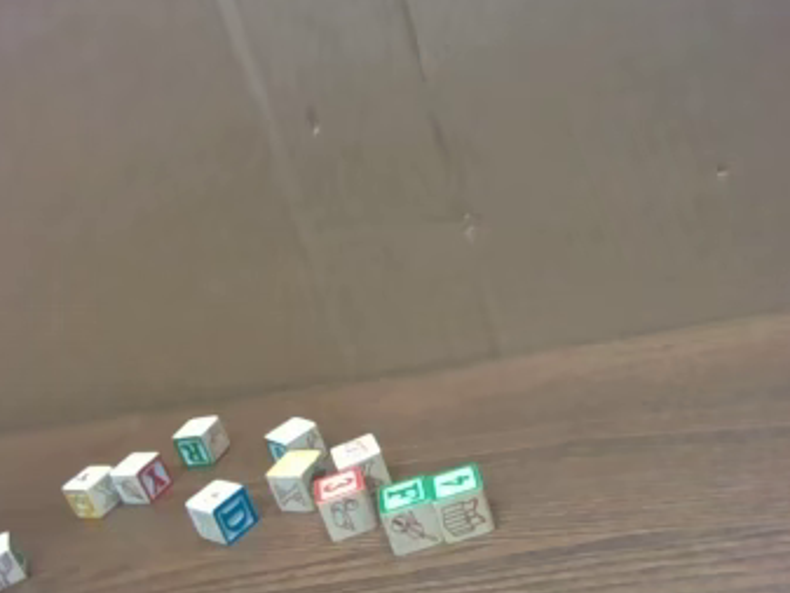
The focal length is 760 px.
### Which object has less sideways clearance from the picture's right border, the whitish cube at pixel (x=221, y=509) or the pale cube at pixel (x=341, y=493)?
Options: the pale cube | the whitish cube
the pale cube

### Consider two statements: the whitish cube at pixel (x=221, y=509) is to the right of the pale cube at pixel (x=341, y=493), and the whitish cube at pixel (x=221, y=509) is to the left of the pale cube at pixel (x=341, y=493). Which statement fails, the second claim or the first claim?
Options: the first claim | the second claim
the first claim

